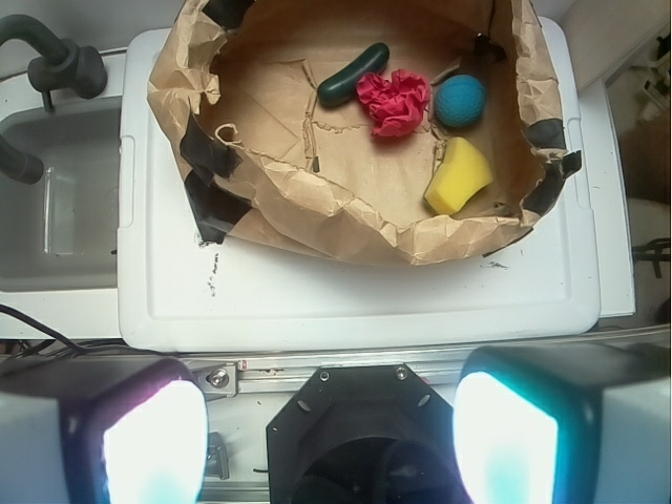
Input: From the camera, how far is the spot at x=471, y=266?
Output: That's 29.8 centimetres.
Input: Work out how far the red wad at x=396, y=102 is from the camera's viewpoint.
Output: 27.2 centimetres, roughly.
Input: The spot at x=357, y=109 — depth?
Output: Looks like 29.9 centimetres.
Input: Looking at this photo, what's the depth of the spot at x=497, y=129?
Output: I'd estimate 27.2 centimetres.
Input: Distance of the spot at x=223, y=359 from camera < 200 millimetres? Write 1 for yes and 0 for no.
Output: 0
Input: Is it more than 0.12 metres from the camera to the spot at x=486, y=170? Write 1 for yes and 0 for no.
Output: 1
